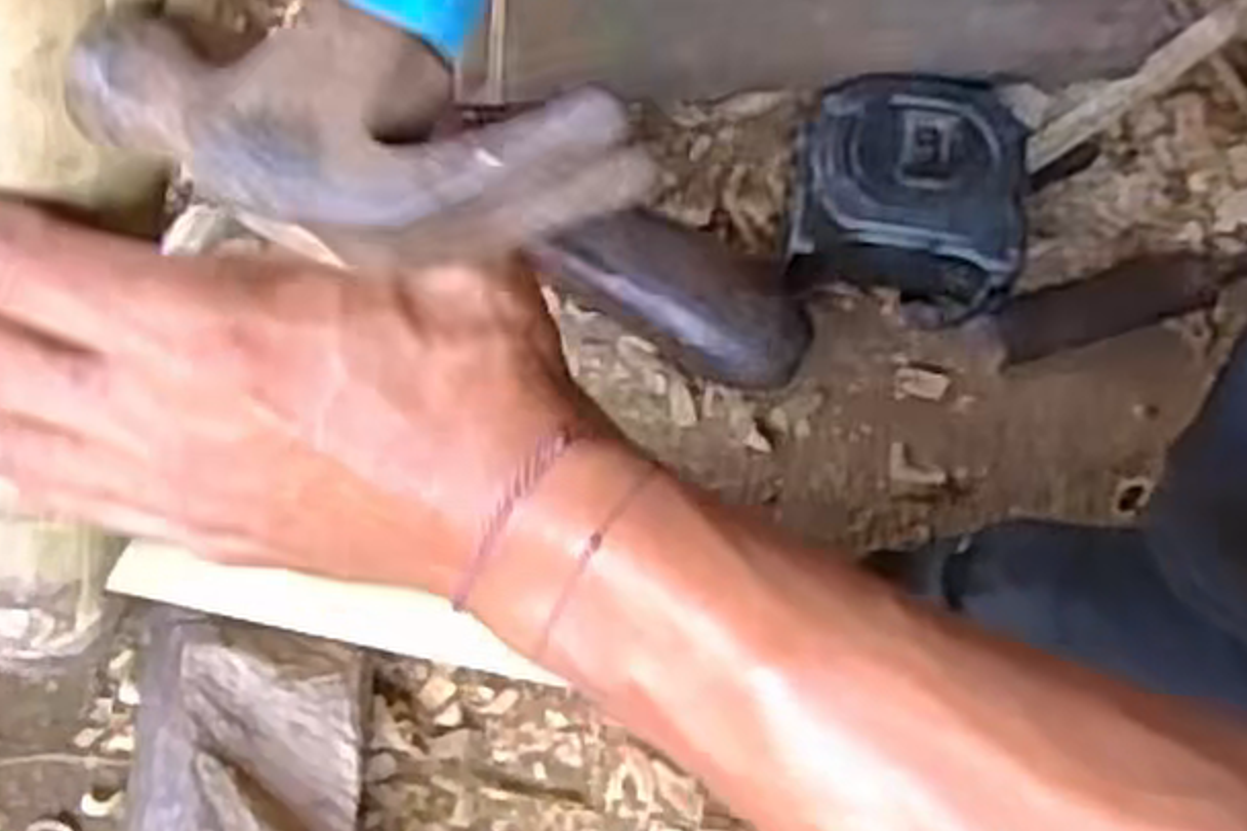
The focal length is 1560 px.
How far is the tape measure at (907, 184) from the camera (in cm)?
58.7
